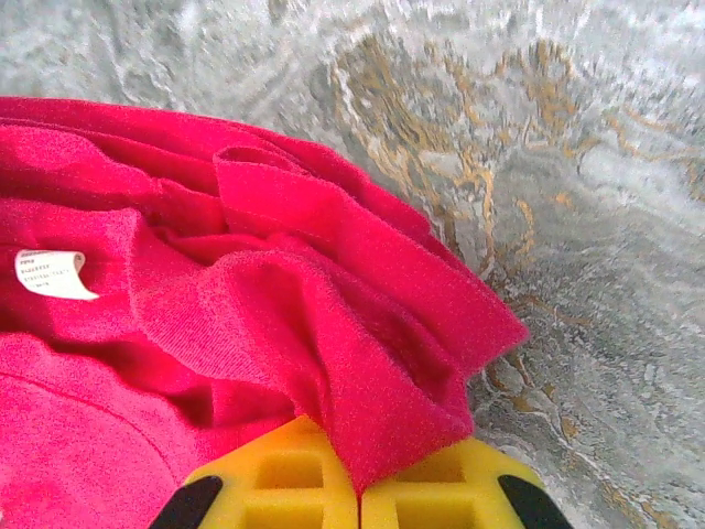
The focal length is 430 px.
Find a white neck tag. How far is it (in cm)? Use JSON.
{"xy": [50, 273], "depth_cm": 12.4}
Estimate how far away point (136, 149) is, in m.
0.128
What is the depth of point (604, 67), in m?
0.133
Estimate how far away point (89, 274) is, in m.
0.124
